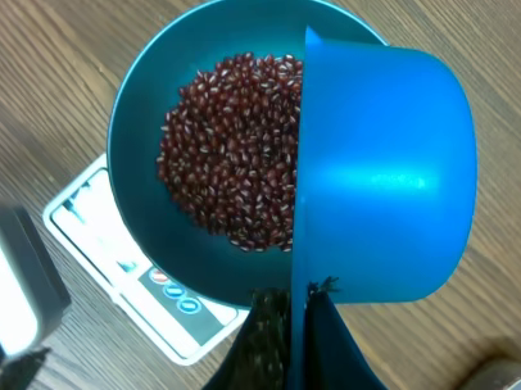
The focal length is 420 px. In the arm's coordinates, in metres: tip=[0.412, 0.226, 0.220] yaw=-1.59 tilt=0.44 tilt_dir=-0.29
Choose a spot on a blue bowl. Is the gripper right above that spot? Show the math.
Blue bowl: at (254, 22)
Going straight down, the gripper lands at: (271, 211)
Error right in the image ≈ -0.012 m
Error up in the image ≈ 0.113 m
Image right, in the arm's axes = (cos(yaw), sin(yaw)) = (cos(-1.59), sin(-1.59)) = (-0.019, -1.000)
Image up, in the arm's axes = (-sin(yaw), cos(yaw)) = (1.000, -0.019)
Move = error right · image right + error up · image up = -0.012 · (-0.019, -1.000) + 0.113 · (1.000, -0.019) = (0.113, 0.010) m
Goal = tip + move = (0.412, 0.226) + (0.113, 0.010) = (0.525, 0.236) m
Length of the move = √(0.113² + 0.010²) = 0.113 m
Lined up (within 0.02 m)? 0.113 ≥ 0.02, so no
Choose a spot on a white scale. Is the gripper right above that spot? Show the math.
White scale: at (186, 323)
Going straight down, the gripper lands at: (271, 211)
Error right in the image ≈ -0.058 m
Error up in the image ≈ -0.085 m
Image right, in the arm's axes = (cos(yaw), sin(yaw)) = (cos(-1.59), sin(-1.59)) = (-0.019, -1.000)
Image up, in the arm's axes = (-sin(yaw), cos(yaw)) = (1.000, -0.019)
Move = error right · image right + error up · image up = -0.058 · (-0.019, -1.000) + (-0.085) · (1.000, -0.019) = (-0.084, 0.060) m
Goal = tip + move = (0.412, 0.226) + (-0.084, 0.060) = (0.328, 0.286) m
Length of the move = √((-0.084)² + 0.060²) = 0.103 m
Lined up (within 0.02 m)? 0.103 ≥ 0.02, so no
